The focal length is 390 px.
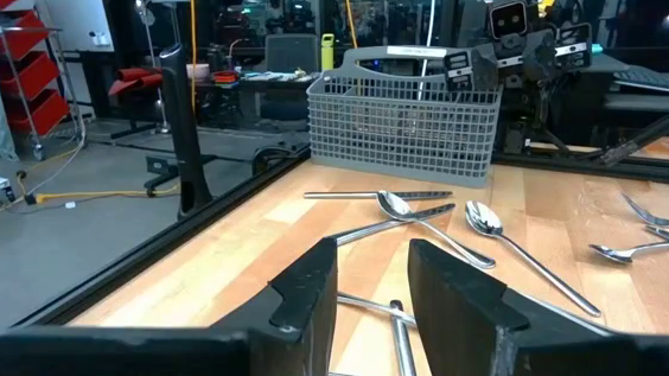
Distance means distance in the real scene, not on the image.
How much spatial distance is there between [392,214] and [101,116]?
14.589 ft

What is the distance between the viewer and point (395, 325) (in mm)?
329

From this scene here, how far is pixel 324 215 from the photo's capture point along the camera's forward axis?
0.526m

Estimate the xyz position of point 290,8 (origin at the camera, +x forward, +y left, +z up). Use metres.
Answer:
(3.647, 0.426, 1.705)

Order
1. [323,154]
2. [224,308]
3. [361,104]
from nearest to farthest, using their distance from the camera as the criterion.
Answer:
[224,308] < [361,104] < [323,154]

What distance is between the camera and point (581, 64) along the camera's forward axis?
494mm

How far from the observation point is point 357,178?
65.7 cm

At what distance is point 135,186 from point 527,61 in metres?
2.877

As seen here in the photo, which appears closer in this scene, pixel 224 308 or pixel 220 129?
pixel 224 308

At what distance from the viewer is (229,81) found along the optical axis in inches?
87.76

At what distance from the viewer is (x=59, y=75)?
11.752 ft

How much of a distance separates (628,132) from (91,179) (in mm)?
3270

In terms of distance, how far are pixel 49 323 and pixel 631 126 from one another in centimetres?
113.5

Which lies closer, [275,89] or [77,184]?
[275,89]

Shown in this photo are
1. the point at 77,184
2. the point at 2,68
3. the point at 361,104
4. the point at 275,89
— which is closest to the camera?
the point at 361,104

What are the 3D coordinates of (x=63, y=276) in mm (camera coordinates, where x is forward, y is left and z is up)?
(1811, 1310, -430)

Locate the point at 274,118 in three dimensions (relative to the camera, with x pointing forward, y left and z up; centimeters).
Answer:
(321.9, 50.5, 58.6)

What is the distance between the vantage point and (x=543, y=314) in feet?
0.205

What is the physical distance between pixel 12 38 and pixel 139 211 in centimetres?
208.1

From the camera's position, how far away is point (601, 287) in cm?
37.4

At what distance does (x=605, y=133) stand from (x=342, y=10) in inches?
115.72

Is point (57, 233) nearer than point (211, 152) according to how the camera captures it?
Yes

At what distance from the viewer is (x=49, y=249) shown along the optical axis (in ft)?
6.680
